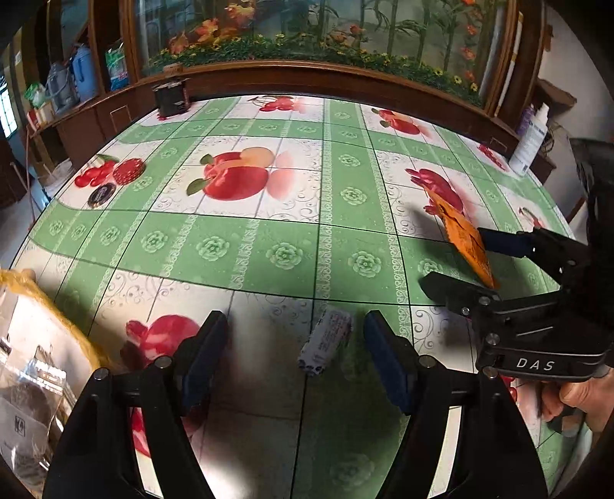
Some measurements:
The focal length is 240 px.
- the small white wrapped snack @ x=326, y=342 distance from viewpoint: 9.9 centimetres
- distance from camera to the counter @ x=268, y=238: 15.9 centimetres
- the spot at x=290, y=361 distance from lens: 11.2 centimetres
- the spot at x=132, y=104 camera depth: 80.9 centimetres
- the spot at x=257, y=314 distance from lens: 12.6 centimetres
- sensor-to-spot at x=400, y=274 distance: 14.6 centimetres
